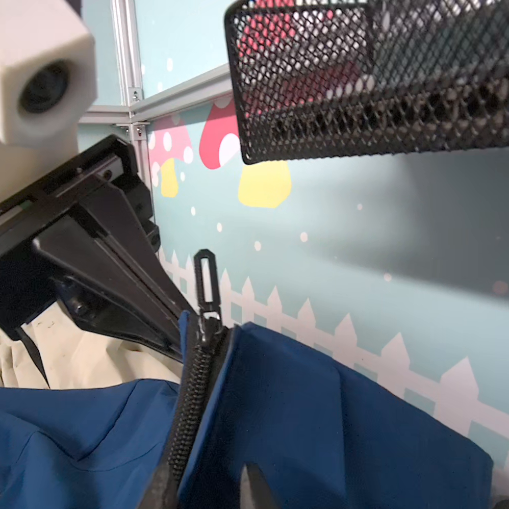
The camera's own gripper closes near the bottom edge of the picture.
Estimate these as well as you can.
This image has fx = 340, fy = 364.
<question>You're looking through the wrist camera. How would you move to aim straight at the zipper seen at [205, 334], in m? Roughly is fine. Use a full sentence.</question>
<answer>The lateral and vertical move bringing the gripper in line with the zipper seen at [205, 334] is 0.00 m to the left and 0.02 m up.</answer>
<question>How far does the arm still need to advance before the fingertips are even with the zipper seen at [205, 334], in m? Roughly is fine. Use a full sentence.</question>
<answer>Projected onto the approach axis, the distance from the fingertips to the zipper seen at [205, 334] comes to 0.05 m.</answer>
